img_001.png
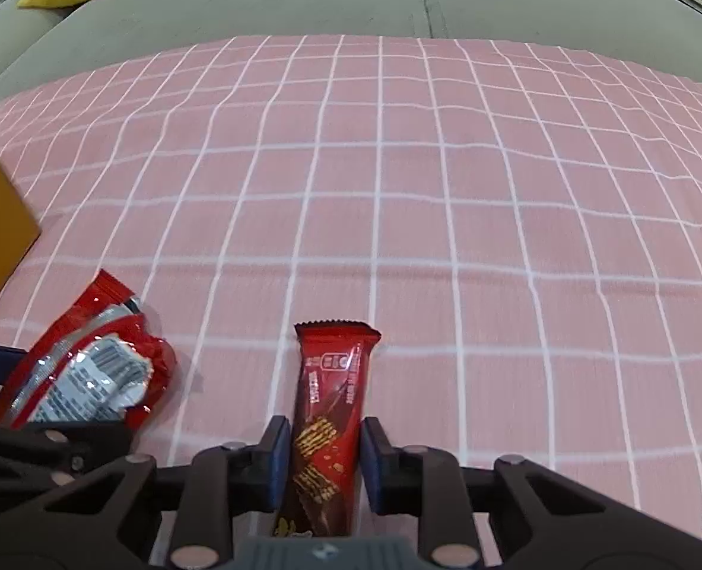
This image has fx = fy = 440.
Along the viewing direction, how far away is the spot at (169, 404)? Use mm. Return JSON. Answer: {"result_mm": 167}
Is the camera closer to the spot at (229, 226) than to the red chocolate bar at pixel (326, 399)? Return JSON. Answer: {"result": false}
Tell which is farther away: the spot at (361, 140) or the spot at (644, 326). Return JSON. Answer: {"result": "spot at (361, 140)"}
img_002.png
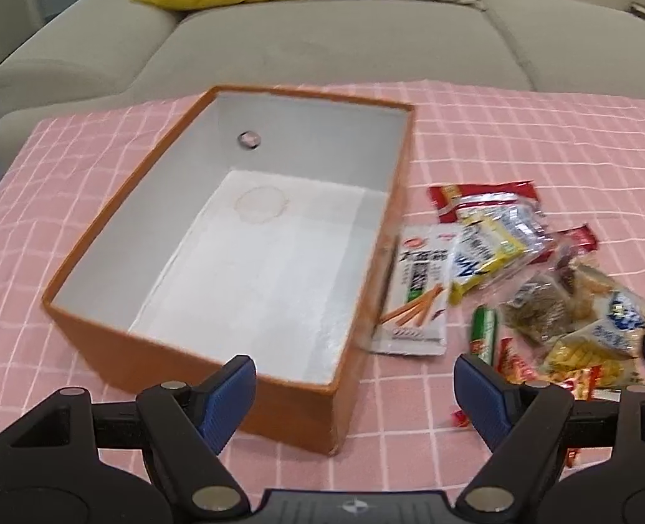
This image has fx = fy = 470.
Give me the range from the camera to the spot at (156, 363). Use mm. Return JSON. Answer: {"result_mm": 270}
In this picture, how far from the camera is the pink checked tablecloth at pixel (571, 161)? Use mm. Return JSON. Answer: {"result_mm": 522}
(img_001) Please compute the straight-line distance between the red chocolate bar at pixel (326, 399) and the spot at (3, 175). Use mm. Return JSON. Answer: {"result_mm": 234}
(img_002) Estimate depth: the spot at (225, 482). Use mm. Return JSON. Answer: {"result_mm": 66}
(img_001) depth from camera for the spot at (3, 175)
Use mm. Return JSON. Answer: {"result_mm": 199}
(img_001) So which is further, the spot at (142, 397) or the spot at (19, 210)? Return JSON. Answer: {"result": "spot at (19, 210)"}
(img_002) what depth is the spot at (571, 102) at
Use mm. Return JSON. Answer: {"result_mm": 638}
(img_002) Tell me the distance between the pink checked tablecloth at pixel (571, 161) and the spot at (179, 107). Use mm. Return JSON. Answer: {"result_mm": 549}
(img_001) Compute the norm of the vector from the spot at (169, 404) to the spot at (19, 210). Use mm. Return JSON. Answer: {"result_mm": 172}
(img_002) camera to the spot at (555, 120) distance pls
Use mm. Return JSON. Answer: {"result_mm": 589}
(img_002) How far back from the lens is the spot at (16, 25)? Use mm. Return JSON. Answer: {"result_mm": 2037}
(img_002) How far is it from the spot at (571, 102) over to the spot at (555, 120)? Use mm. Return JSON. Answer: {"result_mm": 96}
